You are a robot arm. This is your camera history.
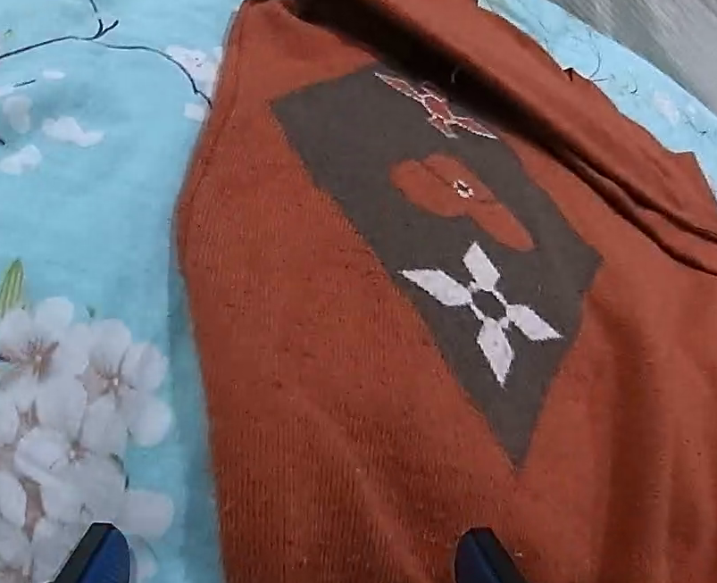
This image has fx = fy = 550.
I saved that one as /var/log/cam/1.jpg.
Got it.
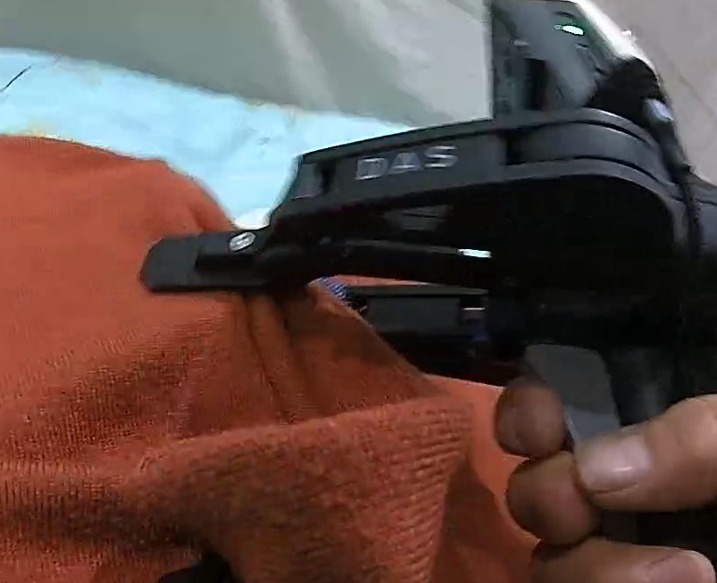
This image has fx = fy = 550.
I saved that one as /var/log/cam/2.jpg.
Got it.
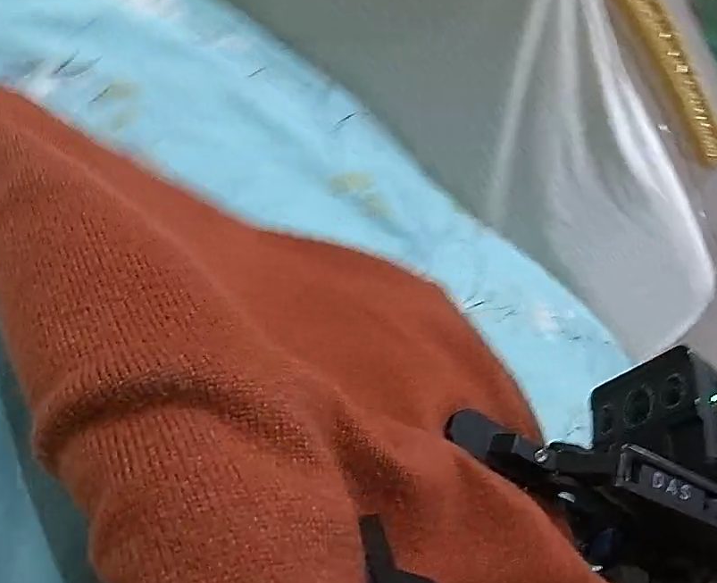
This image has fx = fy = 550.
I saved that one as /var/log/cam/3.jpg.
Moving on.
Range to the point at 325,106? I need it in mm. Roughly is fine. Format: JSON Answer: {"result_mm": 483}
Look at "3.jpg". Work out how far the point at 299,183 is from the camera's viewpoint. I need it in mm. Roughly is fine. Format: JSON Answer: {"result_mm": 390}
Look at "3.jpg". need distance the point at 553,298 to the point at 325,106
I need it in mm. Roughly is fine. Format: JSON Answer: {"result_mm": 427}
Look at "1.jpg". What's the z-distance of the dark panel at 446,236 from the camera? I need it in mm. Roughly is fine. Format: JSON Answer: {"result_mm": 198}
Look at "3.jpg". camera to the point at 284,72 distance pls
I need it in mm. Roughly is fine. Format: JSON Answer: {"result_mm": 463}
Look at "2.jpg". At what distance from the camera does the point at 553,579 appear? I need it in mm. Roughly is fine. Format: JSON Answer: {"result_mm": 107}
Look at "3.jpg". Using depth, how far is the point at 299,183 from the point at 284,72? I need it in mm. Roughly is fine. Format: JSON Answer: {"result_mm": 141}
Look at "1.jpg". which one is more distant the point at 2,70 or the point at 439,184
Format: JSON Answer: {"result": "point at 439,184"}
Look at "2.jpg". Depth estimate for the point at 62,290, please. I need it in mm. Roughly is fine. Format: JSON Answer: {"result_mm": 144}
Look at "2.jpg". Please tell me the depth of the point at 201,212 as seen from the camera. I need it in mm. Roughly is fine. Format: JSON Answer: {"result_mm": 200}
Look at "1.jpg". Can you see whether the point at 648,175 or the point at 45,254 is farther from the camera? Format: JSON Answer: {"result": "point at 648,175"}
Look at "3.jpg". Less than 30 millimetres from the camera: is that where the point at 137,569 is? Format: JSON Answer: {"result": false}
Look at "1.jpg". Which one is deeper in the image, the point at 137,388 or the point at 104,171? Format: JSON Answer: {"result": "point at 104,171"}
